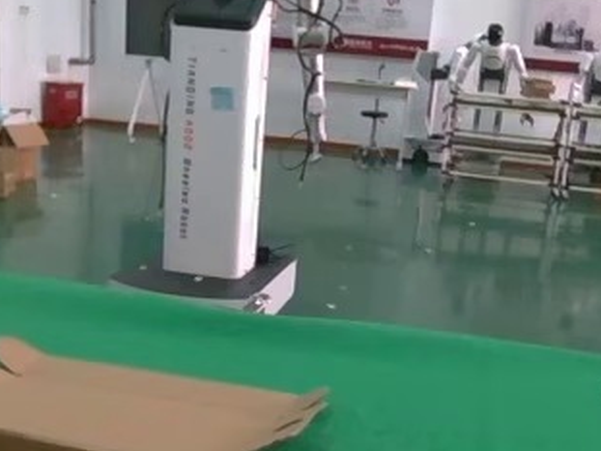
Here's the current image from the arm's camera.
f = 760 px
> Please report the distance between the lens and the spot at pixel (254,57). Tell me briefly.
Estimated at 8.2 feet.
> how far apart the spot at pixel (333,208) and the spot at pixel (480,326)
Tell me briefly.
roughly 6.8 feet
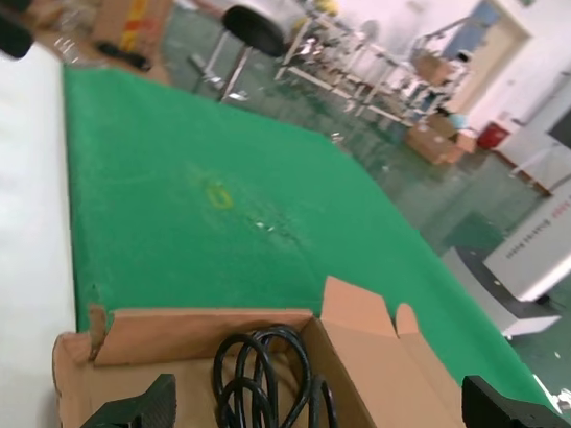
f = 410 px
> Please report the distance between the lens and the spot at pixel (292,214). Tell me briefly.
Estimated at 1.9 feet.
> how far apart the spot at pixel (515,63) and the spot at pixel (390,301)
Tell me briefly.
roughly 21.4 feet
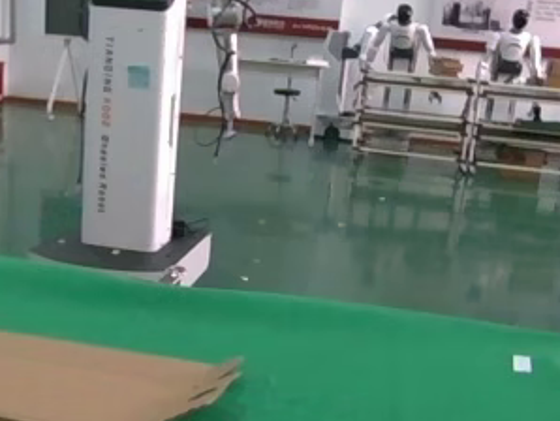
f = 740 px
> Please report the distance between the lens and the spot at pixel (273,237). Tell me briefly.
Estimated at 12.9 feet.
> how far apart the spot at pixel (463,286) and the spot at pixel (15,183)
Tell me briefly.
roughly 9.4 feet
